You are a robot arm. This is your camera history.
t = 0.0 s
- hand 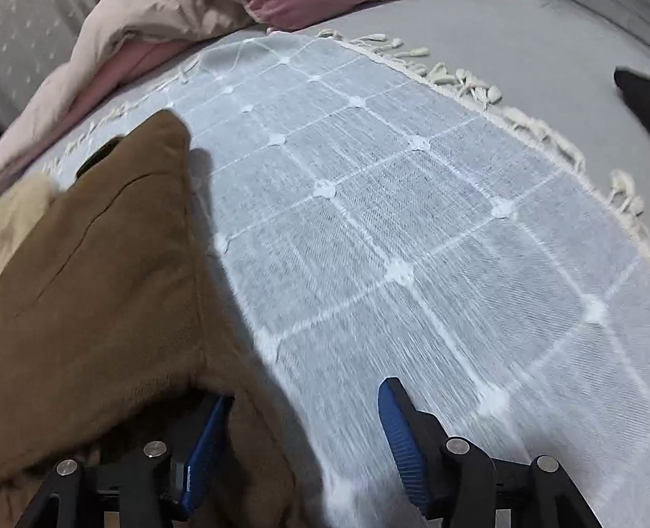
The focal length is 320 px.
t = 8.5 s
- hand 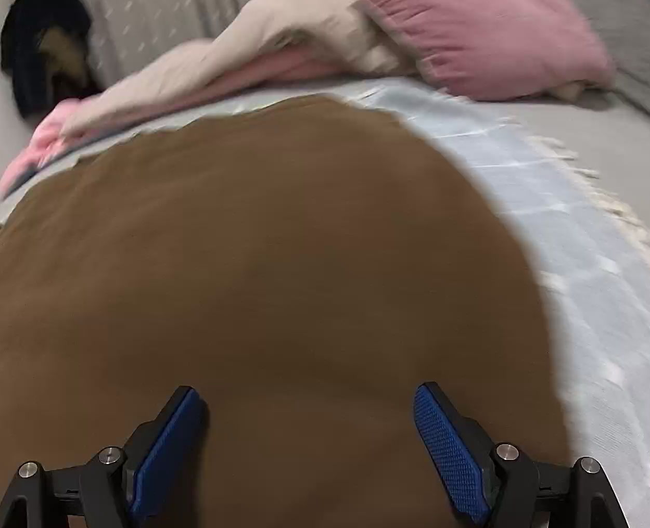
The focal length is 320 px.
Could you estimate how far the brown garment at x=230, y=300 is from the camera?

127 millimeters or so.

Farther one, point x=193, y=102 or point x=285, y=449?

Point x=193, y=102 is deeper.

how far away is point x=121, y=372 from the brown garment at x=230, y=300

Somewhere around 57 millimeters.

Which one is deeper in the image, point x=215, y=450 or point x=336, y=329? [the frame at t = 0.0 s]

Point x=336, y=329 is deeper.

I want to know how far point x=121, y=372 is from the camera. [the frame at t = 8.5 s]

About 108 millimeters from the camera.

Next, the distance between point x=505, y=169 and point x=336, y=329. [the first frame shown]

Around 134 millimeters.

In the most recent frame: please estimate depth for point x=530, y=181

Looks like 235 millimeters.

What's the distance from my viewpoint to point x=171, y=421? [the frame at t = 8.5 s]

Depth: 79 millimeters.

